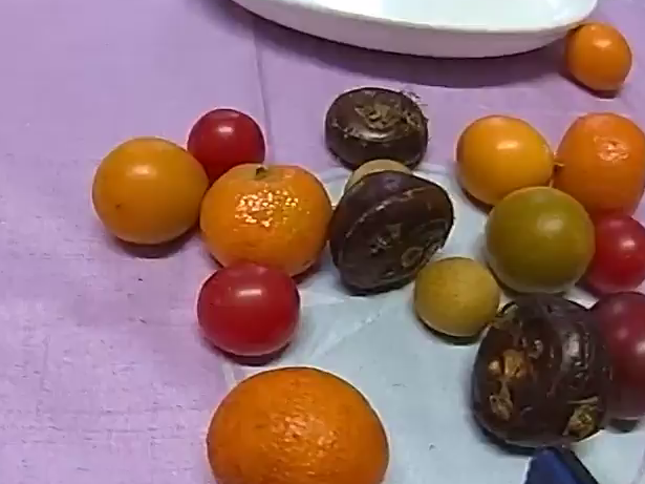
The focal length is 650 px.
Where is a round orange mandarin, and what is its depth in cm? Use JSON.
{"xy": [297, 449], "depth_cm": 14.0}
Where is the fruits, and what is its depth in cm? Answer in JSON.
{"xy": [373, 253], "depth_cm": 19.8}
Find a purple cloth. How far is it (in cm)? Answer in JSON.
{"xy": [18, 85], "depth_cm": 29.1}
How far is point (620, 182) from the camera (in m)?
0.213
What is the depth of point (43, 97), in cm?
28.5
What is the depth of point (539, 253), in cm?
19.8
